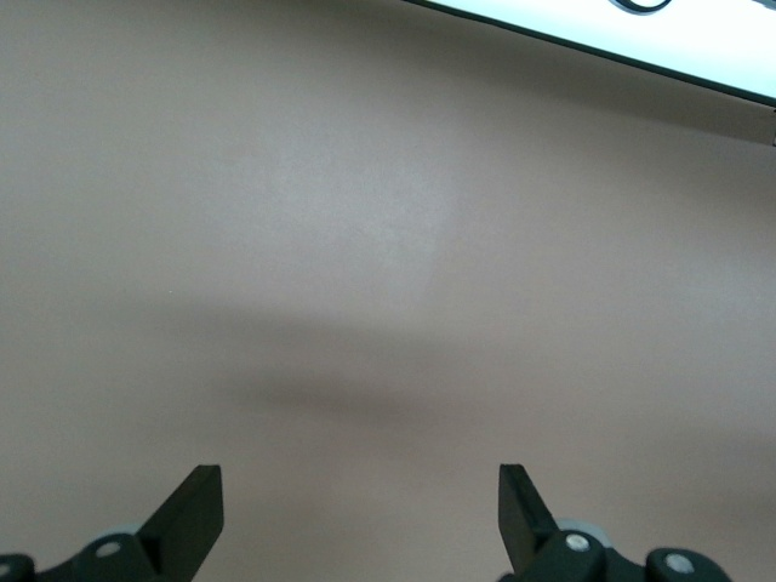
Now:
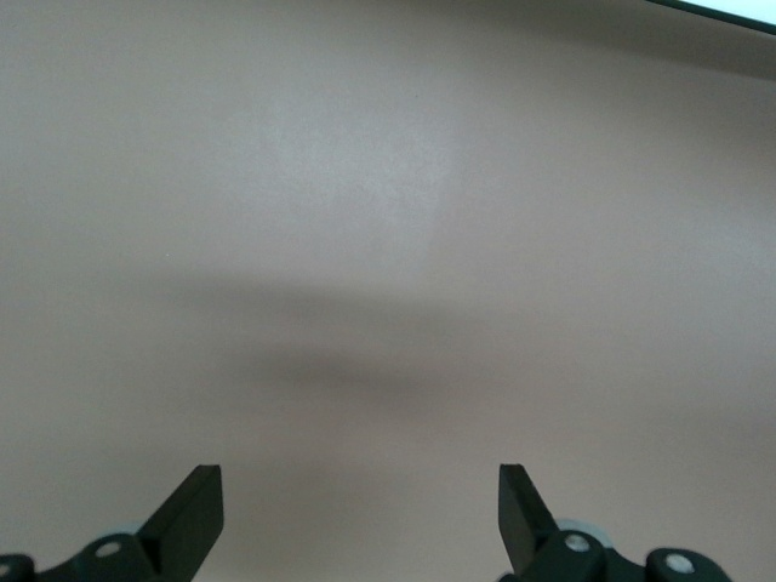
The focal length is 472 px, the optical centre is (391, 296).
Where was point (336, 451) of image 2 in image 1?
[330, 490]
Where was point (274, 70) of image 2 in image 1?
[282, 120]
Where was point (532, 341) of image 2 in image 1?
[525, 382]
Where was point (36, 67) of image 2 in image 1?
[56, 112]
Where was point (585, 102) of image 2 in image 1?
[574, 155]
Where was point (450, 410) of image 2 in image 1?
[444, 449]
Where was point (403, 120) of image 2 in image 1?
[402, 169]
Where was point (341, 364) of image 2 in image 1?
[337, 402]
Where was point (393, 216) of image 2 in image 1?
[391, 259]
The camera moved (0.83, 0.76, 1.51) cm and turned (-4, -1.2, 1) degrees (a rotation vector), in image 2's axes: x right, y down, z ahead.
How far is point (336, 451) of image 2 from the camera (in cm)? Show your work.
In image 1: (330, 490)
Lens distortion: small
Corrected for the turn = (330, 490) rotated by (4, 1.2, -1) degrees = (344, 453)
Disparity in x = 344 - 336 = 8 px, too small to triangulate
Depth by eye ≈ 53.8 cm
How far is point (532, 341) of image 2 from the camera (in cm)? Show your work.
In image 1: (525, 382)
Lens distortion: small
Corrected for the turn = (525, 382) rotated by (4, 1.2, -1) degrees = (536, 346)
Disparity in y = 346 - 341 = 5 px, too small to triangulate
Depth by eye ≈ 54.0 cm
